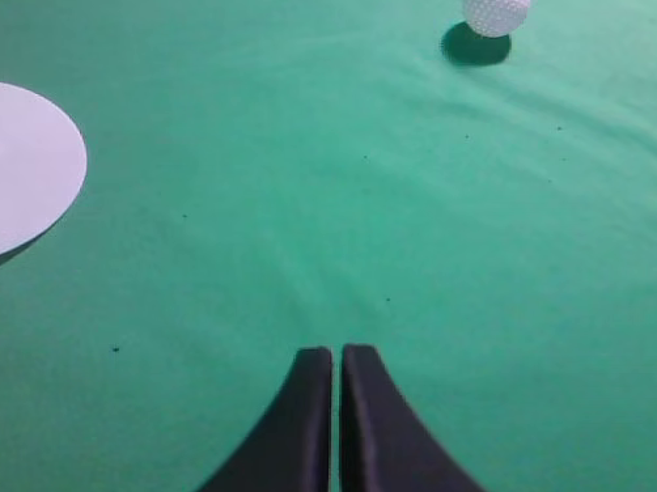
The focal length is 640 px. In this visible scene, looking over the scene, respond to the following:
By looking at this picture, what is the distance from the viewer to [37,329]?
0.898ft

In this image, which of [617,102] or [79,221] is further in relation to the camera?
[617,102]

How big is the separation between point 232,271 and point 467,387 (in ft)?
0.38

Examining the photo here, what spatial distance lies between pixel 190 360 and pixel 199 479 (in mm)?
48

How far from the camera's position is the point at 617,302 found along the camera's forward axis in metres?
0.30

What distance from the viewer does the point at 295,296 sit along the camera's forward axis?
28.9 cm

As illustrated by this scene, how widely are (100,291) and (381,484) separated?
9.29 inches

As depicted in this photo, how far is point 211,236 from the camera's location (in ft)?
1.00

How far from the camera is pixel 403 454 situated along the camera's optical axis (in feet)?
0.27

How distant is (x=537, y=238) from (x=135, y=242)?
0.19 metres

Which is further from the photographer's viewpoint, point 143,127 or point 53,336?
point 143,127

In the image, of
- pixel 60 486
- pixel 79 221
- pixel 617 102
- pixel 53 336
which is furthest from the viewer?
pixel 617 102

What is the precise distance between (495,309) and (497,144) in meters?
0.10

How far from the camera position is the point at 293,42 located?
0.39 m

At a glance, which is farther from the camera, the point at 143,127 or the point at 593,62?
the point at 593,62

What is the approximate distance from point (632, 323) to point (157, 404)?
0.21 metres

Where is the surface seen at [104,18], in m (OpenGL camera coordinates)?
(-0.137, 0.139, -0.392)

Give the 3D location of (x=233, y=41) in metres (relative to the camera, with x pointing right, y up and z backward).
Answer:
(-0.057, 0.124, -0.388)

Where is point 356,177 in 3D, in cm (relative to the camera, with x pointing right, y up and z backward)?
(1.5, 3.6, -33.1)

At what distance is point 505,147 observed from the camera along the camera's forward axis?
1.142 feet

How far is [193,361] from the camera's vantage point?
269 mm

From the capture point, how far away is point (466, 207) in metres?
0.32

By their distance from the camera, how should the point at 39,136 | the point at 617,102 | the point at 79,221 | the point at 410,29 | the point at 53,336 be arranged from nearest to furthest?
the point at 53,336
the point at 79,221
the point at 39,136
the point at 617,102
the point at 410,29
